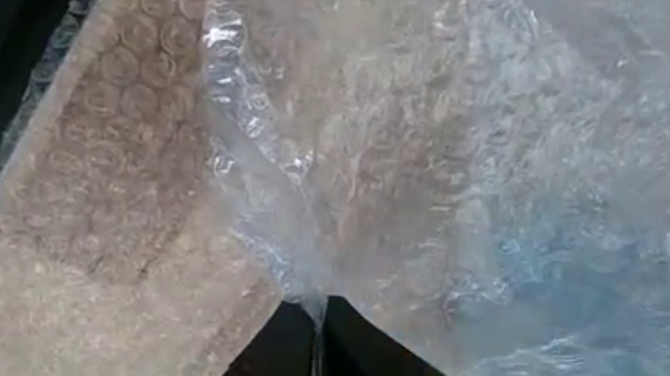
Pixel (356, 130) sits 17 centimetres from the camera.
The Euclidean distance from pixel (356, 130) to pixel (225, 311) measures 7 centimetres.
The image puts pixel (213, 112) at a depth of 15 centimetres.
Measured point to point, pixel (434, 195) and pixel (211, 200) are 7 centimetres apart.
